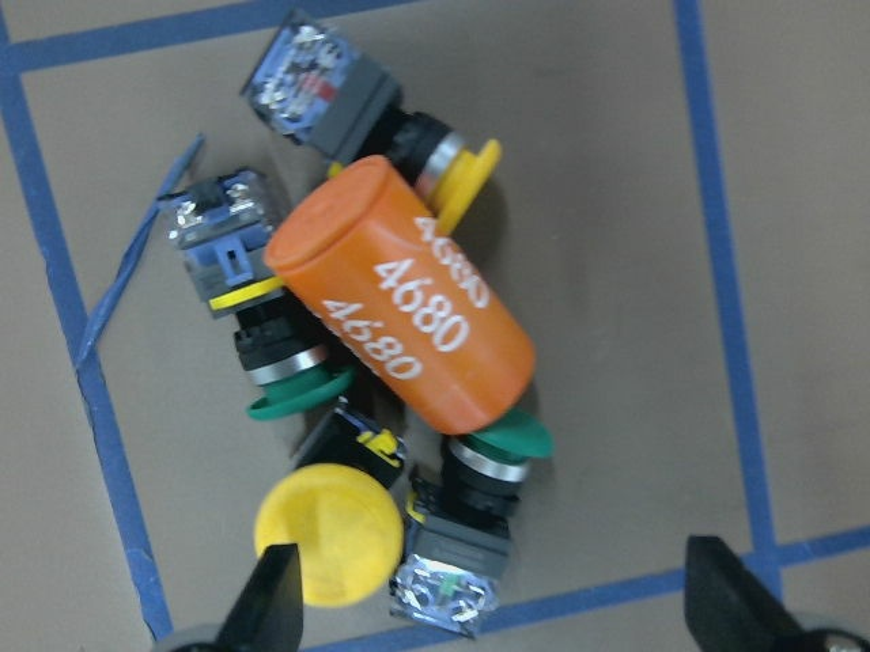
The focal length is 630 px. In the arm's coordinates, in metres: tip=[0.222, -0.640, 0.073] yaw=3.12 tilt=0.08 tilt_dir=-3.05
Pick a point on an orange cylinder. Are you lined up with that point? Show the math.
Orange cylinder: at (401, 314)
Where the gripper would land: (464, 481)
Error right in the image ≈ -0.019 m
Error up in the image ≈ 0.061 m
Image right, in the arm's axes = (cos(yaw), sin(yaw)) = (cos(3.12), sin(3.12)) = (-1.000, 0.022)
Image up, in the arm's axes = (-sin(yaw), cos(yaw)) = (-0.022, -1.000)
Move = error right * image right + error up * image up = -0.019 * (-1.000, 0.022) + 0.061 * (-0.022, -1.000) = (0.018, -0.061) m
New position = tip + move = (0.222, -0.640) + (0.018, -0.061) = (0.240, -0.701) m
Length of the move = sqrt(0.018^2 + (-0.061)^2) = 0.064 m
Lined up (within 0.02 m)? 0.064 >= 0.02, so no
